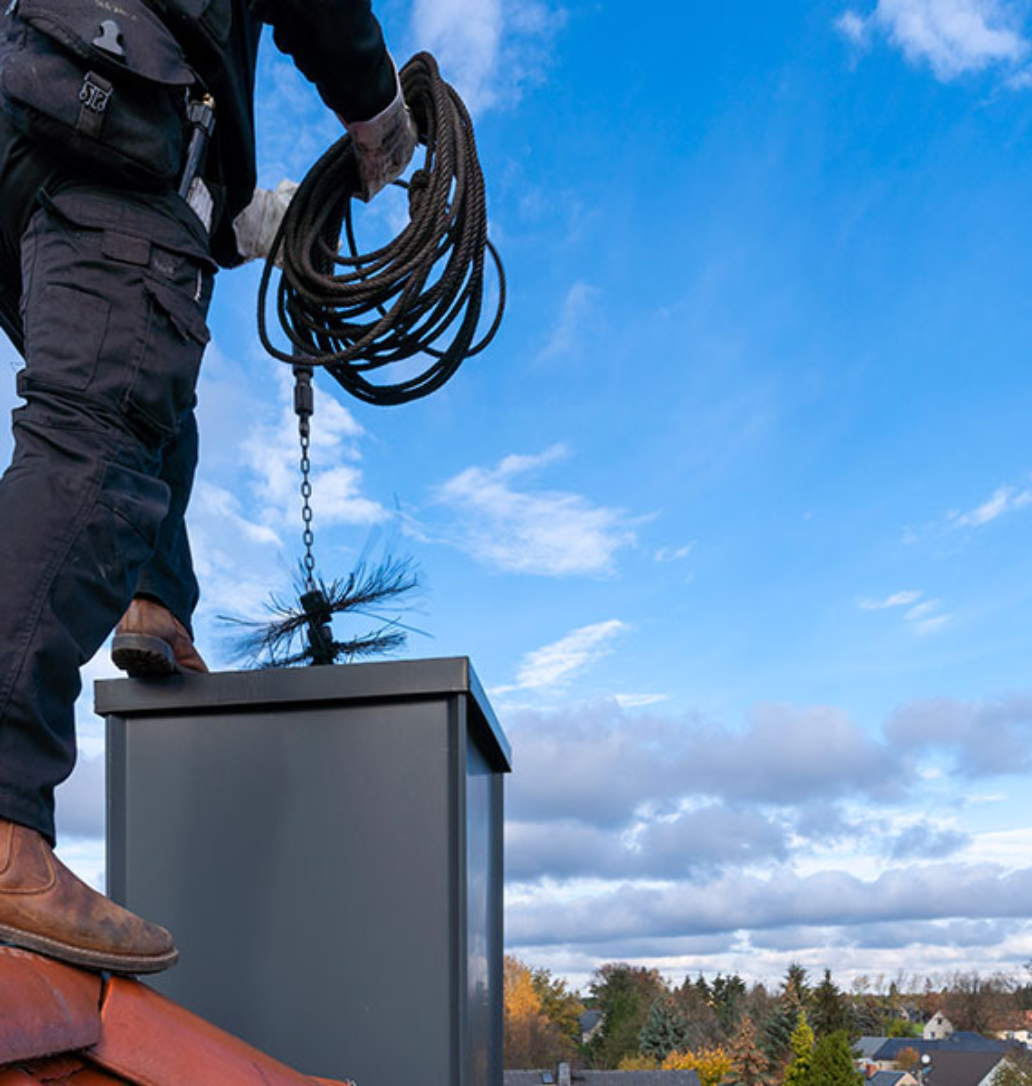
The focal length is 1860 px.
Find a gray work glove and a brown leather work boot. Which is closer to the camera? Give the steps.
Gray work glove: at (384, 143), depth ≈ 252.9 cm
Brown leather work boot: at (152, 643), depth ≈ 219.9 cm
Comparison: 219.9 < 252.9
Closer to the camera: brown leather work boot
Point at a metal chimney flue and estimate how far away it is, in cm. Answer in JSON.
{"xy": [321, 858], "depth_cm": 211.9}
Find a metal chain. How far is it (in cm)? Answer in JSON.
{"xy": [305, 462], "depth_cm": 277.2}
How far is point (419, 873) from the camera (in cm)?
208.6
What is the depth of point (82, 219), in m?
1.831
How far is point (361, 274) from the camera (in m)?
2.622
